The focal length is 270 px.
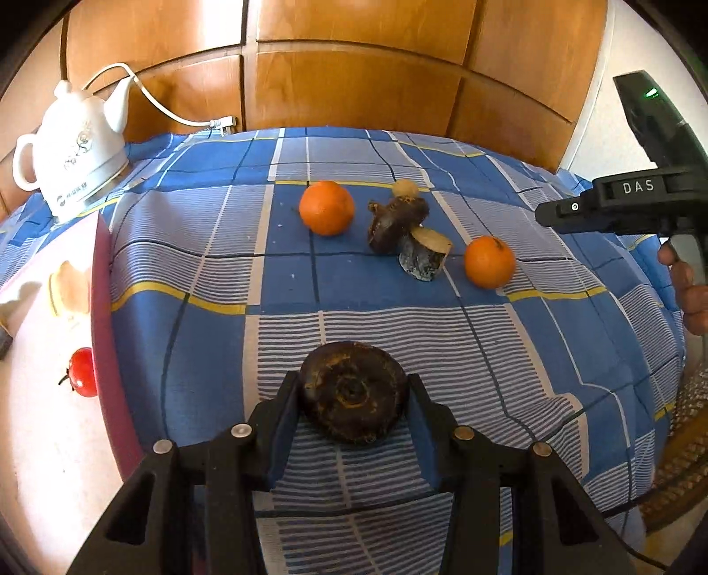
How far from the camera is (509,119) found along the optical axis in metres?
0.411

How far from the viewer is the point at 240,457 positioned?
6.3 centimetres

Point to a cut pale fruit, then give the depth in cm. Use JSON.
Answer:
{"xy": [425, 252], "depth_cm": 16.9}

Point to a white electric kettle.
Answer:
[73, 151]

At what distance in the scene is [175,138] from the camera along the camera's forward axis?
335 mm

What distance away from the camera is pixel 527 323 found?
6.58 inches

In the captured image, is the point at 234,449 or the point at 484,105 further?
the point at 484,105

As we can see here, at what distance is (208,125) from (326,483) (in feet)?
1.540

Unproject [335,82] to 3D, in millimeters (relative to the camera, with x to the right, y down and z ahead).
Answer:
(-28, -380, 338)

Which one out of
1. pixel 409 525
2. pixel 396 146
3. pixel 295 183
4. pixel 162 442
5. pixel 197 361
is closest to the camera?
pixel 162 442

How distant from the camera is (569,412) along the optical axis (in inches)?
4.24

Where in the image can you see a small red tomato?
[83,372]

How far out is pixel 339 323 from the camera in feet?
0.492

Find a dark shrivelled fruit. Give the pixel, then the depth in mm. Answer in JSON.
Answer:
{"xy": [395, 222], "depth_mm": 167}

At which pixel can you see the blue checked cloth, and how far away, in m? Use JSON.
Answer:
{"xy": [487, 354], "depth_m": 0.148}

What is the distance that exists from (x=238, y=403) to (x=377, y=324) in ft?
0.280

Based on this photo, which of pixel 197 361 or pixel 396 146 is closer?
pixel 197 361

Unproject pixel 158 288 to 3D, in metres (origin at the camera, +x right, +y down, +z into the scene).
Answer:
(-0.107, -0.011, 0.123)

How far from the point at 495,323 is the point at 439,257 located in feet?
0.194

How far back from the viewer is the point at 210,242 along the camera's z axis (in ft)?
0.589

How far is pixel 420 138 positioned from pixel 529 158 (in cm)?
34.1

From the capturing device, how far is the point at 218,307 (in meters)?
0.144

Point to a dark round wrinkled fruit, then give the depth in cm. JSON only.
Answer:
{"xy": [353, 392], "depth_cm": 10.1}
